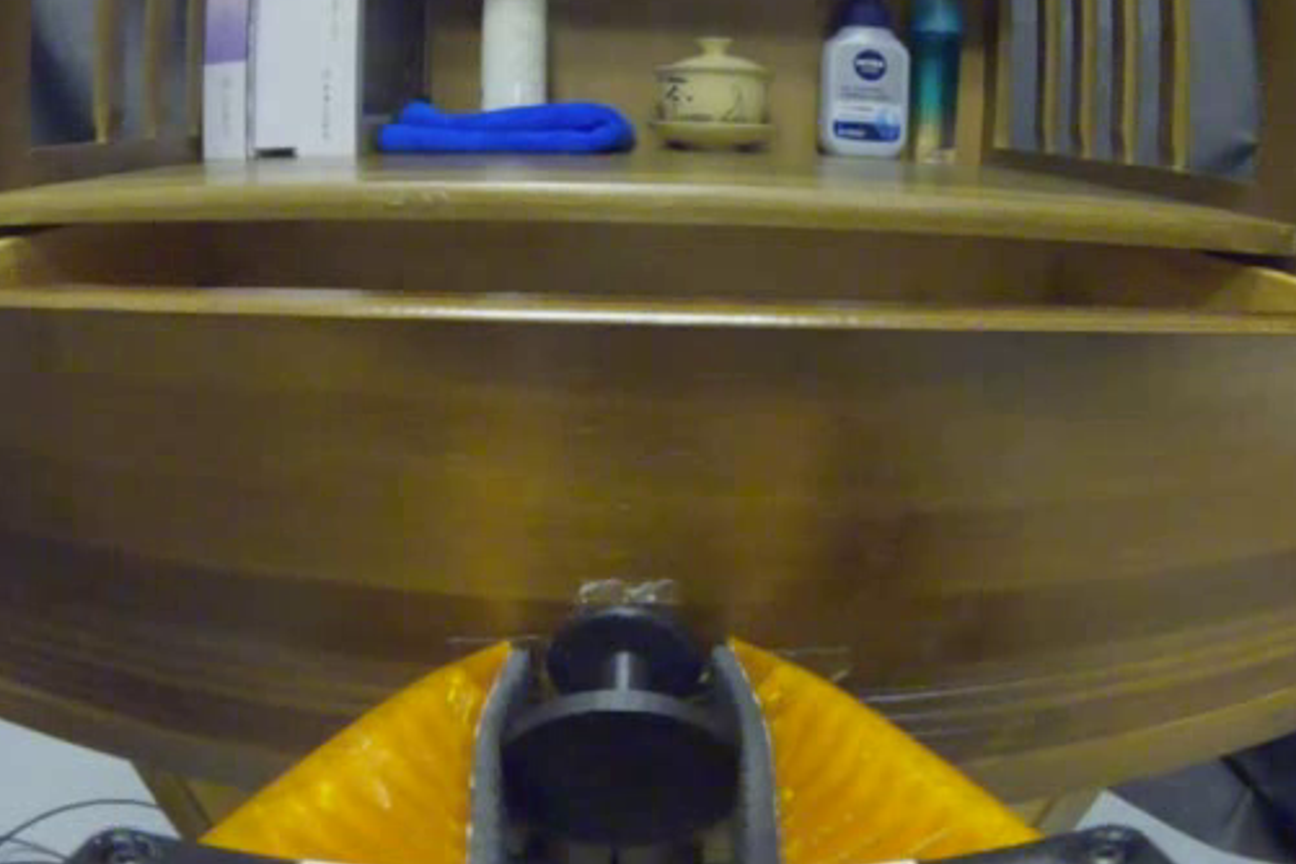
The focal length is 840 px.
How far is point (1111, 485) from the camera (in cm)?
14.5
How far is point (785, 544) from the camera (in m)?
0.145
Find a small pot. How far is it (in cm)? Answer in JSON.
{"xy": [707, 86], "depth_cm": 51.2}
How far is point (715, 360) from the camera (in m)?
0.136
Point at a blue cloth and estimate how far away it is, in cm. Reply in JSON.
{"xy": [547, 125], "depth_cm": 45.4}
